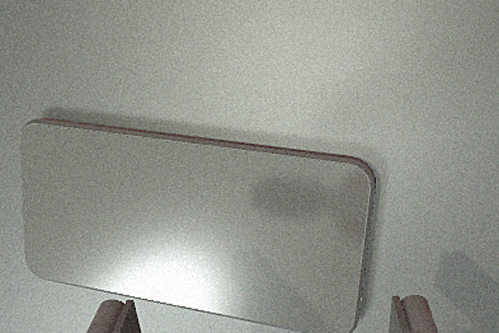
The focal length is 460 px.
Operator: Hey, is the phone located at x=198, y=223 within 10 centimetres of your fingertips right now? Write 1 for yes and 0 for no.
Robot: 1
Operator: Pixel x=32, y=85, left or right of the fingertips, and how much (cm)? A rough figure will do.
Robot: Left by 10 centimetres.
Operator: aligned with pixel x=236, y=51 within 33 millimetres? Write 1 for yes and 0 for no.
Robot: 0
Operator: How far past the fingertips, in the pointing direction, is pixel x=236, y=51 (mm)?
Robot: About 84 millimetres.
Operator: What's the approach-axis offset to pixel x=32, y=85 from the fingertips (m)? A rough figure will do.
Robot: About 0.10 metres.
